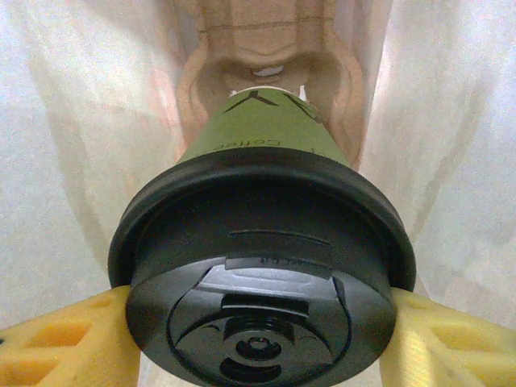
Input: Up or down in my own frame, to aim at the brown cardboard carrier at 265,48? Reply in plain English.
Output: Up from the camera's view.
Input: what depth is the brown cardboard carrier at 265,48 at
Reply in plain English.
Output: Depth: 17.1 cm.
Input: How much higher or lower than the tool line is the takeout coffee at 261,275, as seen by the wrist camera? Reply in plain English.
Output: It's 2.8 cm up.
